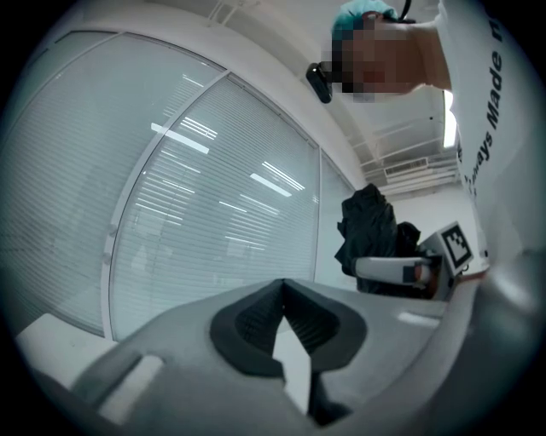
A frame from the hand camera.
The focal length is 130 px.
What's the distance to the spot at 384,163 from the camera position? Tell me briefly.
Close to 2655 mm.
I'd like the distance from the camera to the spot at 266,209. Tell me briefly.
Maybe 838 mm.
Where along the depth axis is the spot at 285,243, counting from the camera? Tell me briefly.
The depth is 904 mm.
